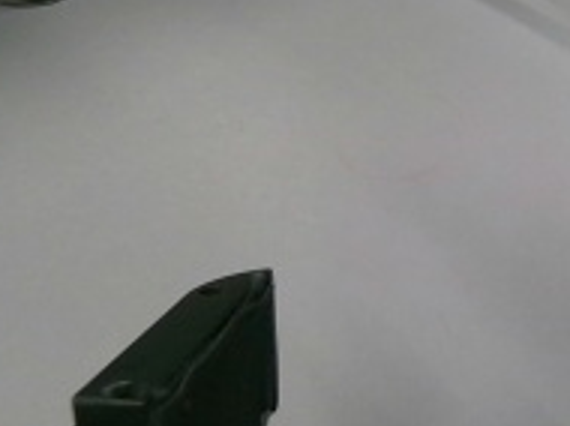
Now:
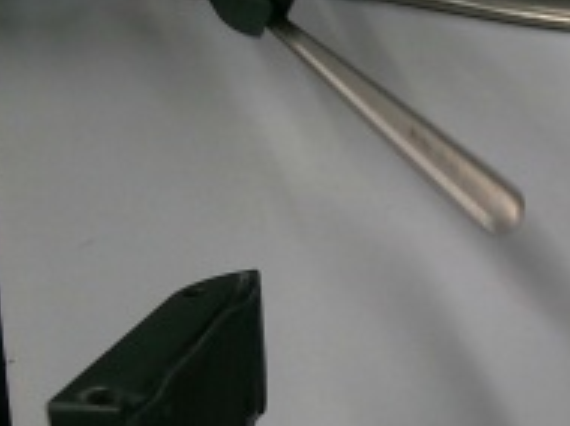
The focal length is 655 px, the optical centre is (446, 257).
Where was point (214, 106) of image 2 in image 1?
[12, 77]
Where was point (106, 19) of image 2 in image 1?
out of view
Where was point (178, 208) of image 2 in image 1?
out of view
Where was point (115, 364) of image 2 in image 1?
on the gripper
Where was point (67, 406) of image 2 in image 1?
on the gripper
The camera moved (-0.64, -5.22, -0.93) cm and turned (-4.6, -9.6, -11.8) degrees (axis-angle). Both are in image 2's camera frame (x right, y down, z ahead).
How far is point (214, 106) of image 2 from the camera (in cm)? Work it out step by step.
Match in image 1: (12, 77)
Lens distortion: small
With the camera's turn undone = (12, 77) rotated by (4.6, 9.6, 11.8) degrees = (192, -33)
Parallax in y = -33 - 106 = -139 px
Pixels from centre = -33 - 257 = -290 px
Depth = (focal length × move down - pixels from centre × move ahead) / parallax = (655 × (-5.22) - (-290) × (-0.93)) / (-139) = (-3419.1 - 269.7) / (-139) = -3688.8 / (-139) = 26.5 cm
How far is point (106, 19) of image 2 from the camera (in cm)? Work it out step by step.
Match in image 1: out of view, so can't triangulate
Depth ≈ 30.5 cm
